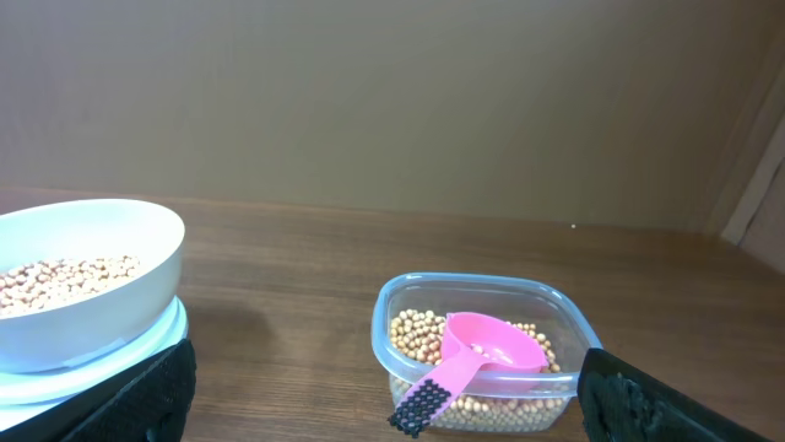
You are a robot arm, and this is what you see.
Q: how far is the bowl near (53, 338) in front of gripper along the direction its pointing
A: 4.5 in
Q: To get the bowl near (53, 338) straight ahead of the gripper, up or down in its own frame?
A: Down
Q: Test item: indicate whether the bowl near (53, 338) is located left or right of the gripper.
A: Left
